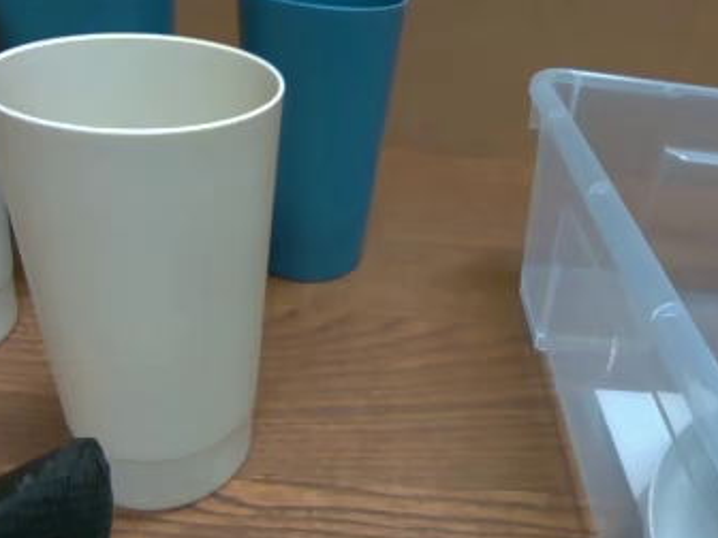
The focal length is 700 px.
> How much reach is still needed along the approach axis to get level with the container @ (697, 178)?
Roughly 0.332 m.
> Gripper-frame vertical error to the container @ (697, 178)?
Down: 0.089 m.
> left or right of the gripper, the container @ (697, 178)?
Right.
